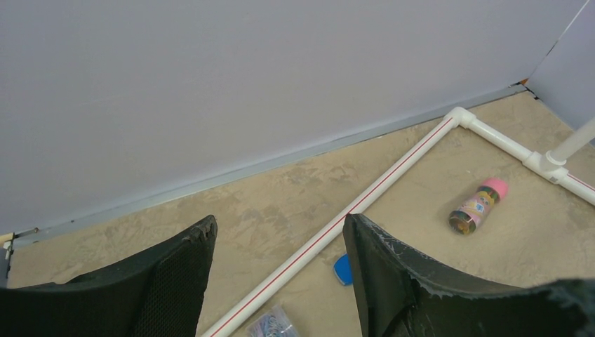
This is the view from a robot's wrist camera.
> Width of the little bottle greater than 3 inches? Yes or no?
No
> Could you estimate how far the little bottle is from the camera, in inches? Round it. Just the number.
19
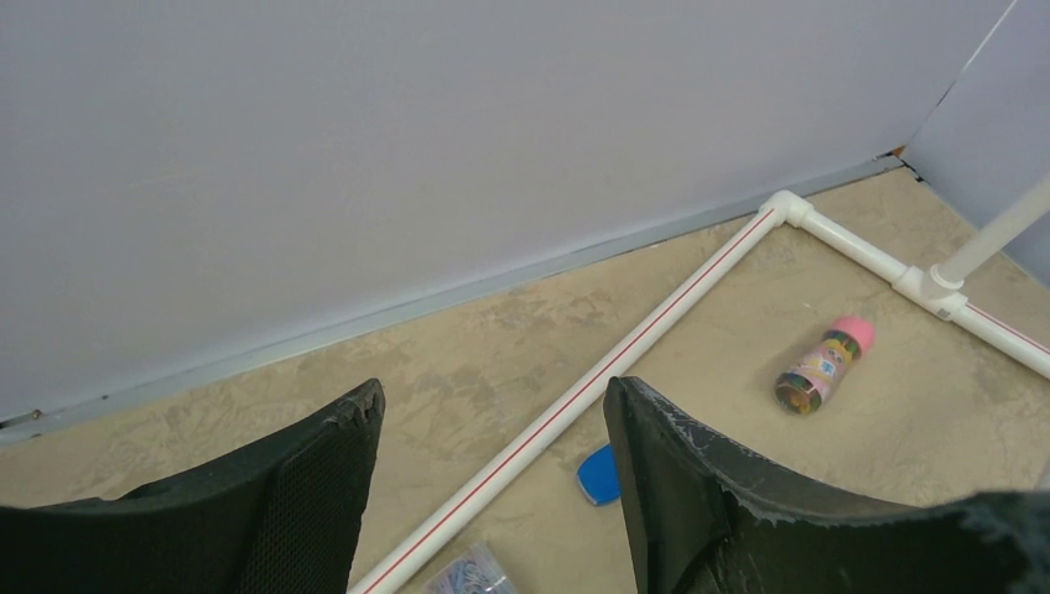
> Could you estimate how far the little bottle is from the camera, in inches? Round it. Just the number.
20
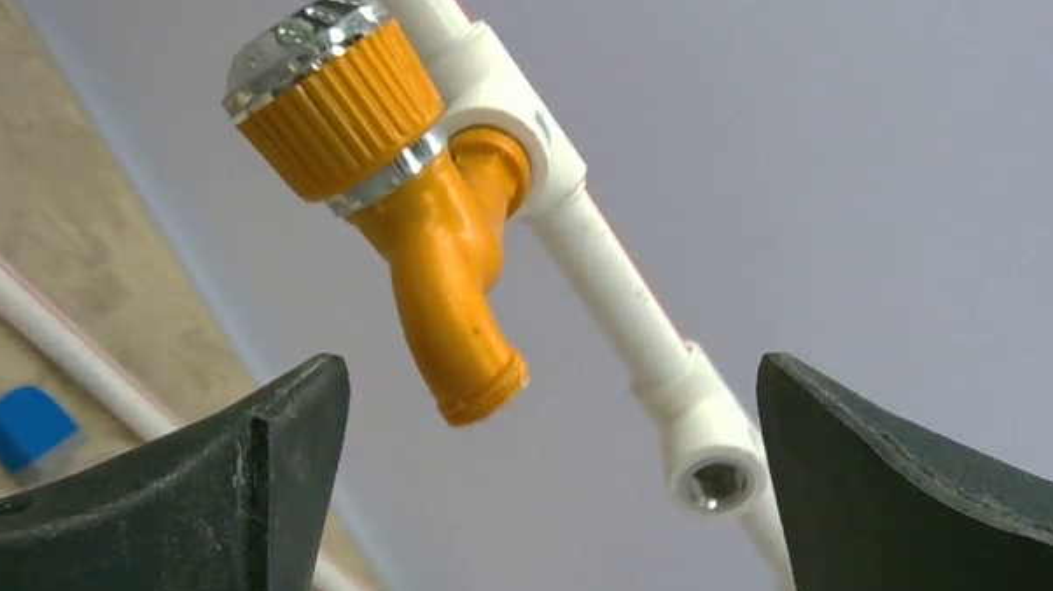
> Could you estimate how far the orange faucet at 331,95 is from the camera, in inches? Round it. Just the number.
6
